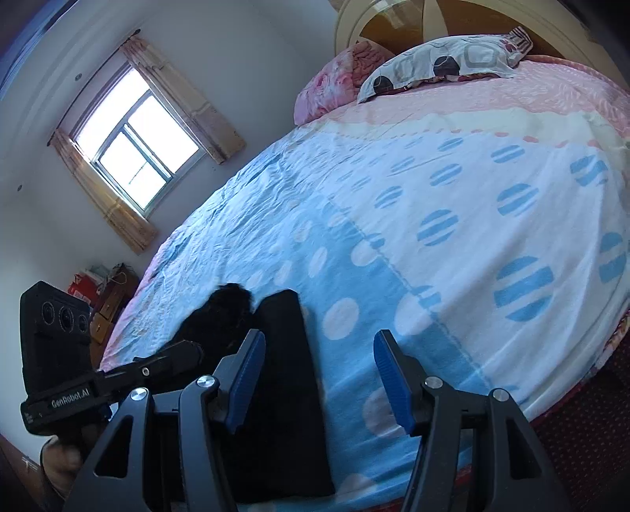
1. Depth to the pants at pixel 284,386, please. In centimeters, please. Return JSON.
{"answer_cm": 14.1}
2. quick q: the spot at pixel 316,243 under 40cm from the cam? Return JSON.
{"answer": true}
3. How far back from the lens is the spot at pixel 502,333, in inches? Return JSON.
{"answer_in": 3.1}
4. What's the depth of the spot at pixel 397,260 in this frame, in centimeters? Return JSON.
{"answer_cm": 14.6}
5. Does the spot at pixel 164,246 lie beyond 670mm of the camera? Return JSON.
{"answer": true}
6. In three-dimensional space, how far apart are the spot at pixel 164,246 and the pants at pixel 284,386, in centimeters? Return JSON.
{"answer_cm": 142.0}
